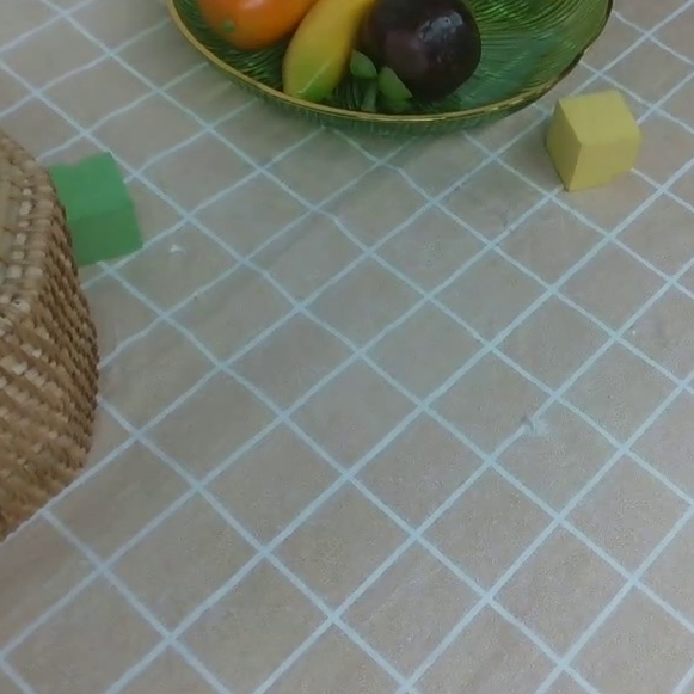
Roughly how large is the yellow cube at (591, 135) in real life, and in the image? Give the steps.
Actual size ≈ 4.9 cm
Opposite edges: (575, 96), (610, 181)
Apparent size = √((610 - 575)² + (181 - 96)²) = 92 px
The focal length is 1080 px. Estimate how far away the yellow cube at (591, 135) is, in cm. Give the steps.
Depth = focal length × actual size / apparent size = 1080 × 4.9 / 92 = 57.5 cm
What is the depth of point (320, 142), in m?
0.594
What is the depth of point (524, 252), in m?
0.559
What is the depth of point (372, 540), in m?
0.453
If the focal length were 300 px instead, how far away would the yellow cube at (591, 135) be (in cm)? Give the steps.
Depth = focal length × actual size / apparent size = 300 × 4.9 / 92 = 16.0 cm
